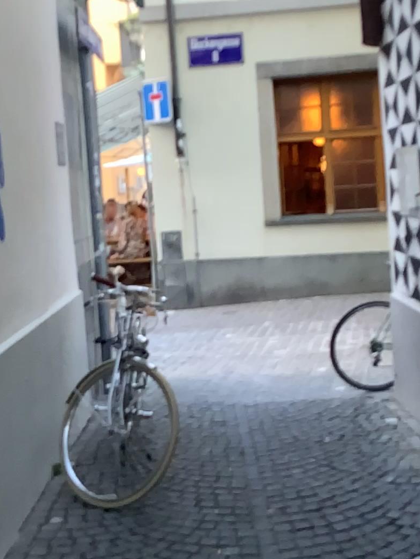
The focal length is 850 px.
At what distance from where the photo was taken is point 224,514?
3.81 m

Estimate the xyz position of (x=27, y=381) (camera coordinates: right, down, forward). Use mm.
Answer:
(-859, 475, 4059)

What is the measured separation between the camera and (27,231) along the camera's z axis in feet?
14.1

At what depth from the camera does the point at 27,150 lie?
14.5 feet

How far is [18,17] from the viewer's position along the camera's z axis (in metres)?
4.43

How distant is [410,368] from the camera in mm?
4772

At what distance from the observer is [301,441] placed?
4.84m

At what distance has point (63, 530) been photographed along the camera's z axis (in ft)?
12.0

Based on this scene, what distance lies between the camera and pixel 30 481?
13.1 feet

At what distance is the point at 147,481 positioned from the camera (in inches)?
163

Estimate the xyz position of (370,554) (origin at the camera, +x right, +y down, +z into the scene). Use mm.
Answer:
(614, 1051, 3276)
